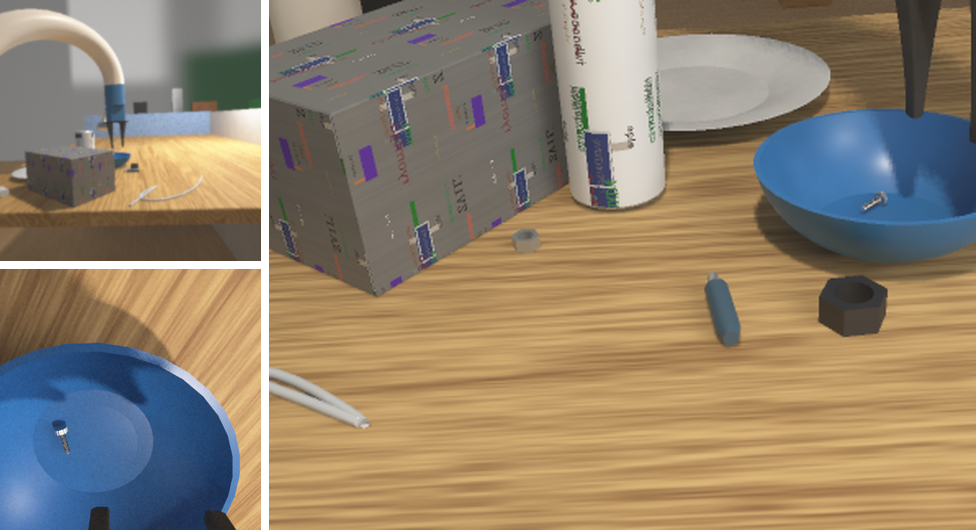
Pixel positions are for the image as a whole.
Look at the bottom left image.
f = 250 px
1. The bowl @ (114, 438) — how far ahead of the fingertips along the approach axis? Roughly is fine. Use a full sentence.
Along the gripper's pointing direction, the bowl @ (114, 438) lies ahead of the fingertips by 2 in.
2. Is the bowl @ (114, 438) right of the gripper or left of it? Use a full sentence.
The bowl @ (114, 438) is positioned to the gripper's left.
